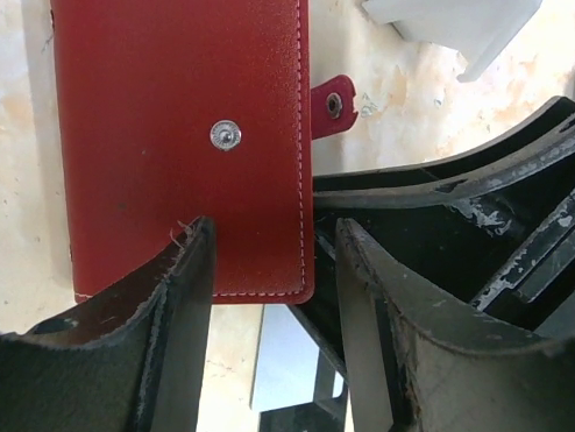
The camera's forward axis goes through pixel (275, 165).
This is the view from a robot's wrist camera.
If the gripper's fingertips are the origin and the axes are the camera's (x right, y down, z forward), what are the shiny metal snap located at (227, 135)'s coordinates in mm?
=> (-14, -28, 1)
